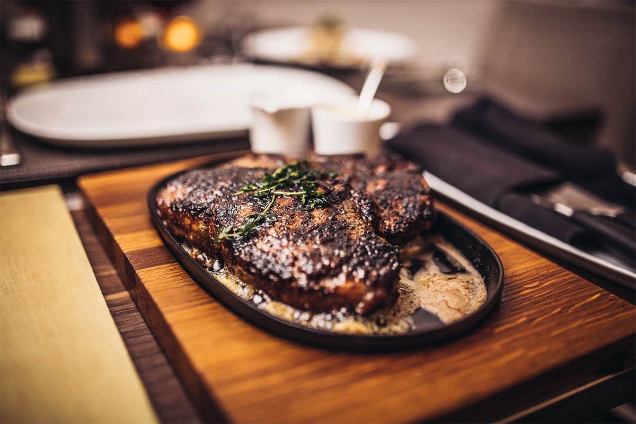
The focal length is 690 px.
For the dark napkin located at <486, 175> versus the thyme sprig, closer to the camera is the thyme sprig.
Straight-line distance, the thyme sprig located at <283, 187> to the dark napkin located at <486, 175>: 0.203 meters.
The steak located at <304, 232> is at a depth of 0.455 meters.
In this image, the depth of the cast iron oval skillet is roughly 0.407 meters.
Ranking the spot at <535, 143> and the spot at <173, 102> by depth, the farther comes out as the spot at <173, 102>.
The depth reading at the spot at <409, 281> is 0.484 meters.
